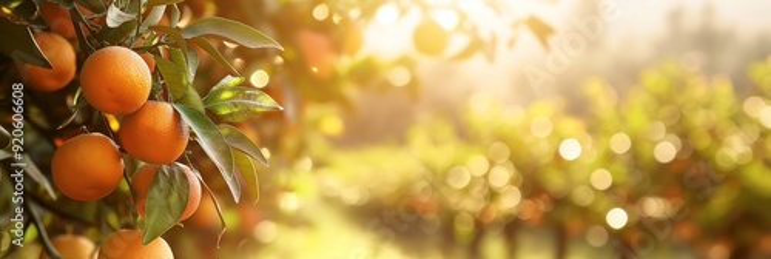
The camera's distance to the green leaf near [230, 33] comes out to 5.5ft.
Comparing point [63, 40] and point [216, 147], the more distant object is point [63, 40].
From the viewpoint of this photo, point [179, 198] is 5.2ft away.
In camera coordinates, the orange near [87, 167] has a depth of 5.3ft.
